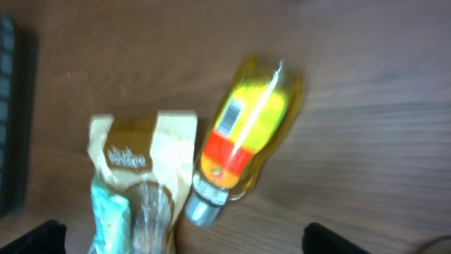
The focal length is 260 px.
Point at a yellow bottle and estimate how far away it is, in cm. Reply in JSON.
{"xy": [261, 103], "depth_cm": 21.4}
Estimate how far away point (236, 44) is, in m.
0.275
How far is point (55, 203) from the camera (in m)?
0.408
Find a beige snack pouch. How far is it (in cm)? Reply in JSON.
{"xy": [141, 146], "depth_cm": 27.2}
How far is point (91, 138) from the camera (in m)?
0.330
